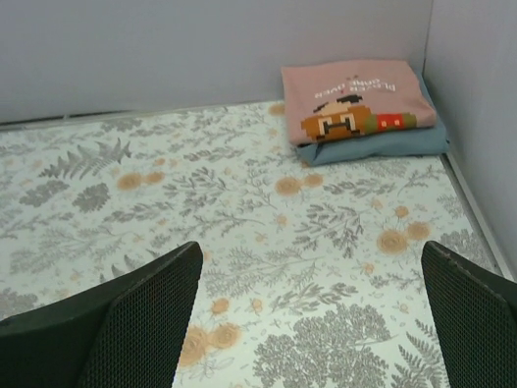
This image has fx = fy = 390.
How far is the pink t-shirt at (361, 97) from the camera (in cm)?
63.9
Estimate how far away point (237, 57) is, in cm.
71.2
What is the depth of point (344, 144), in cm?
60.8
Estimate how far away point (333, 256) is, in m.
0.503
